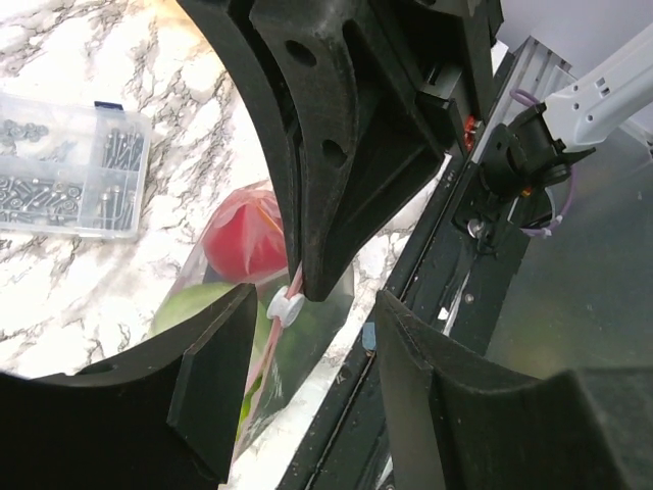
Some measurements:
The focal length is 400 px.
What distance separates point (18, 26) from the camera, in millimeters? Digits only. 450
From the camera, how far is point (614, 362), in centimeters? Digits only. 54.2
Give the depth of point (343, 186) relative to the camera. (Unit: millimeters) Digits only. 123
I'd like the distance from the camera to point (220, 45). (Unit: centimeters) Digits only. 10.3
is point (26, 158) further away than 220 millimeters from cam yes
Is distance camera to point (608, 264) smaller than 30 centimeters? no
